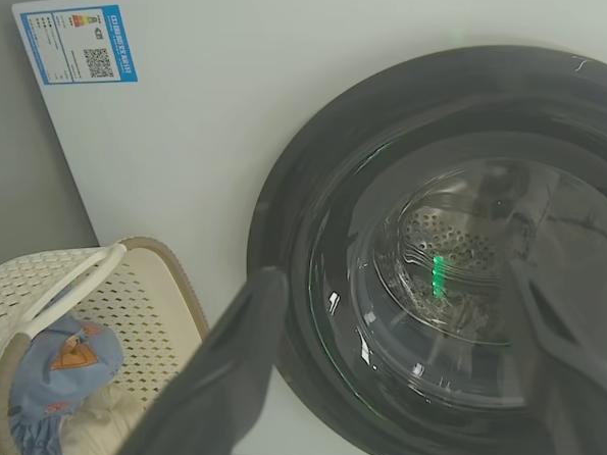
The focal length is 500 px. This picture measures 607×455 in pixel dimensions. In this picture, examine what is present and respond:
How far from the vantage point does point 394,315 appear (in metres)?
0.567

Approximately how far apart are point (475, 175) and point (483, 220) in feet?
0.177

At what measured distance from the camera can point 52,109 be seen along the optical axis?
1.747 ft

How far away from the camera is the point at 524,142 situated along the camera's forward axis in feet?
1.268

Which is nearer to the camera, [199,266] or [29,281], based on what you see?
[29,281]

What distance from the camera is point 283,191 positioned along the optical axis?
460mm

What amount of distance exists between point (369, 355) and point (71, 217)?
365mm

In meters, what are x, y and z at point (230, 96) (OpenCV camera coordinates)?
(-0.063, -0.117, 0.469)

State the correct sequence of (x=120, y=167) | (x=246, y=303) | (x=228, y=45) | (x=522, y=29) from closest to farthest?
(x=246, y=303) < (x=522, y=29) < (x=228, y=45) < (x=120, y=167)

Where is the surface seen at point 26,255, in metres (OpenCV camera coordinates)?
(-0.273, 0.028, 0.561)

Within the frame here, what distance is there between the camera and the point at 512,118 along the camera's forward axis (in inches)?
14.86

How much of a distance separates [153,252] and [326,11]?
276 millimetres

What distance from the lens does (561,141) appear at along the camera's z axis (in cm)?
37.4

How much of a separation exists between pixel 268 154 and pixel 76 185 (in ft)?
0.850

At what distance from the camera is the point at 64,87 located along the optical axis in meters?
0.518

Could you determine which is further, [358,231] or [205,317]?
[205,317]

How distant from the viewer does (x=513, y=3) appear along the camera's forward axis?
364mm

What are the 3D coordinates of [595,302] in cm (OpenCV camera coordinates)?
(28.9, 7.6, 45.5)

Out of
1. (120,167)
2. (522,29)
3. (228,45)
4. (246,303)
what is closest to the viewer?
(246,303)

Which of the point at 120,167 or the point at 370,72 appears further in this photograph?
the point at 120,167

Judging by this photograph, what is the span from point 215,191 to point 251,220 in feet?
0.145

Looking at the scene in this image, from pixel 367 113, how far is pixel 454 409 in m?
0.365

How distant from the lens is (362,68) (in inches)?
16.55
